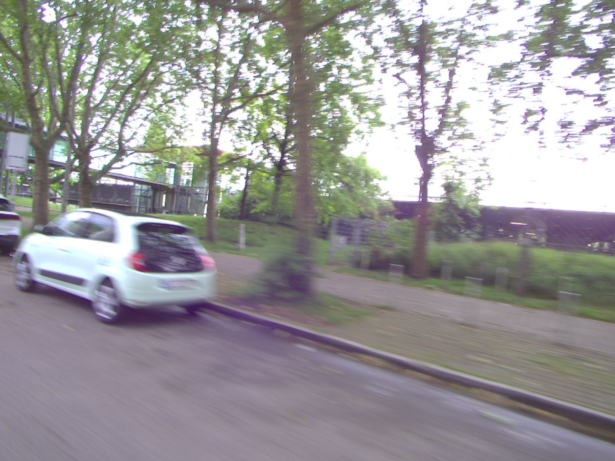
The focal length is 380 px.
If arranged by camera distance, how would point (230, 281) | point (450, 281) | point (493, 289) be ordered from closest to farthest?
point (230, 281), point (493, 289), point (450, 281)

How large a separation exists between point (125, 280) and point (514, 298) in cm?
1035

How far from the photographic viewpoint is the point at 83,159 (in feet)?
86.8

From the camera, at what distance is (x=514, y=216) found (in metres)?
34.0

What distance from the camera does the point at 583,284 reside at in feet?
41.9

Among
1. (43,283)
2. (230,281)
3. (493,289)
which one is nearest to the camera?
(43,283)

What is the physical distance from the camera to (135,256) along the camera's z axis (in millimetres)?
5435

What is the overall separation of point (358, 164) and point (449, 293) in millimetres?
15393

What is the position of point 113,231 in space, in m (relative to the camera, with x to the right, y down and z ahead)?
(-2.89, 0.02, 5.85)

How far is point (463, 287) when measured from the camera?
468 inches

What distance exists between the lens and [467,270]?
1361 cm

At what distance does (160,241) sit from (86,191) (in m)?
23.0

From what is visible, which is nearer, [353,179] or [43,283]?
[43,283]

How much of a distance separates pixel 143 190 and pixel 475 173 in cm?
4663

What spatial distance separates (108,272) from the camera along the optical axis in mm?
5363

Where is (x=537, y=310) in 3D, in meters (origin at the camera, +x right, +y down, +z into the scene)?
(6.07, 2.04, 9.64)

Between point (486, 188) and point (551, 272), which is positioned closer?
point (551, 272)

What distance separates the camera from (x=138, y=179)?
44.3 metres

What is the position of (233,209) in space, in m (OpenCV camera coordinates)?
(-7.84, -2.09, 40.76)

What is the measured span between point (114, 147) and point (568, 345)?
1286 inches

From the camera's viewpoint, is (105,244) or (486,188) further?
(486,188)

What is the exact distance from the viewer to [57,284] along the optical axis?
20.1 ft

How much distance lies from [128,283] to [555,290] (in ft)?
41.0
